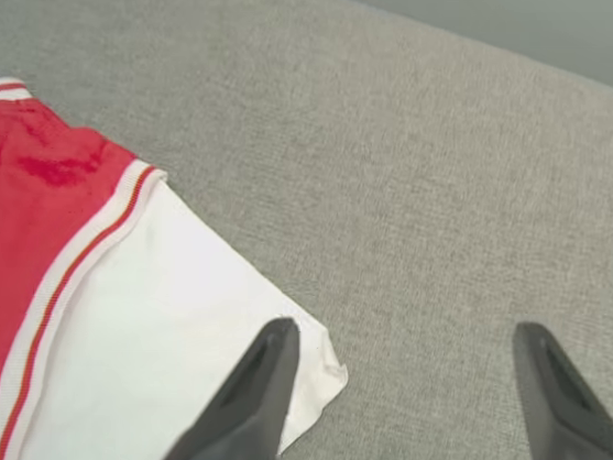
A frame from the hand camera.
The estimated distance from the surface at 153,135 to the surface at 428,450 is 18.4 cm.
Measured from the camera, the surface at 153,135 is 26.3 cm away.
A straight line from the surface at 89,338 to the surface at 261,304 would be 6.6 cm long.
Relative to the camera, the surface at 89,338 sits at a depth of 22.1 cm.
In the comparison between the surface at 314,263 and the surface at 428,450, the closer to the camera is the surface at 428,450.
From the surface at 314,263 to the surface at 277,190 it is 3.9 cm.
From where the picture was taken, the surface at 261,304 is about 22.9 cm away.
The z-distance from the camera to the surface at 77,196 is 24.1 cm.
